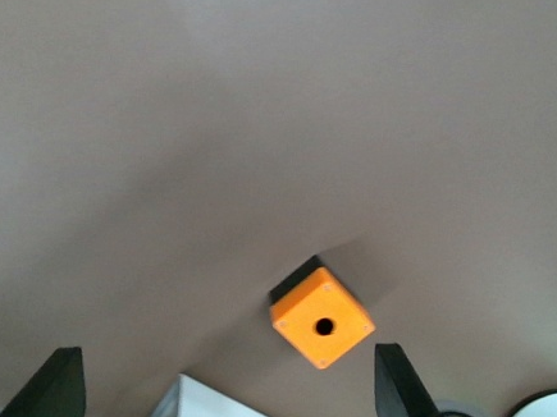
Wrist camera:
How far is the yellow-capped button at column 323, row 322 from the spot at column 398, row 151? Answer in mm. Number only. 194
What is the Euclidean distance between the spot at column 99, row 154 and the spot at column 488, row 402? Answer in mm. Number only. 561
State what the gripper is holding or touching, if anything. The gripper isn't holding anything, and its jaws look open and empty.
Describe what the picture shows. A small orange-yellow and black box sits on a plain greyish-brown surface, with two dark gripper fingers and parts of some white objects along the bottom edge.
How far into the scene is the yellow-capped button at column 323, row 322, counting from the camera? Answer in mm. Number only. 523
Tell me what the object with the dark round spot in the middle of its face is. It is a small box with an orange-yellow face and a black base, and it looks like a push-button housing.
